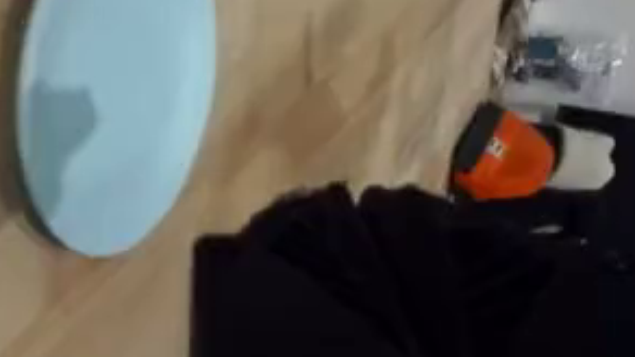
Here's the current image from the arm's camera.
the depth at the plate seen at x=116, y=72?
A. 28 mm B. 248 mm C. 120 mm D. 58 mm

B

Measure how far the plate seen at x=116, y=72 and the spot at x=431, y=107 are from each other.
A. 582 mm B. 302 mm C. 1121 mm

A

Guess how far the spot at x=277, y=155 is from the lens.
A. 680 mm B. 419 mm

B

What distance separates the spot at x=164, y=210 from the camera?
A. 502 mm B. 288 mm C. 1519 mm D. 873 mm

B

